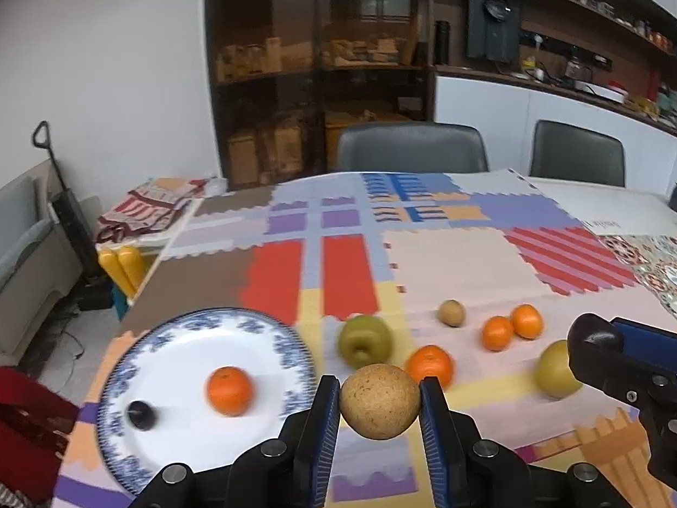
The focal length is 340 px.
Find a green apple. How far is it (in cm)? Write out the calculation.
Position in the image: (366, 340)
Endpoints: (336, 347), (392, 335)
Apparent span = √((392 − 336)² + (347 − 335)²) = 57 px
Actual span ≈ 4.7 cm
Distance = focal length × actual span ÷ apparent span = 340 × 4.7 ÷ 57 = 28.0 cm
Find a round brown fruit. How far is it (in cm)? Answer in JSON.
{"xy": [380, 410], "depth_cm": 10.0}
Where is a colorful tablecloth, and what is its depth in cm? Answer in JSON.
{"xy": [453, 263], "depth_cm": 42.2}
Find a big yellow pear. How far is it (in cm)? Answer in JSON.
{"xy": [554, 369], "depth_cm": 24.4}
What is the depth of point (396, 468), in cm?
22.1
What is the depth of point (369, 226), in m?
0.502
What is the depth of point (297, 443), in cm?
7.9
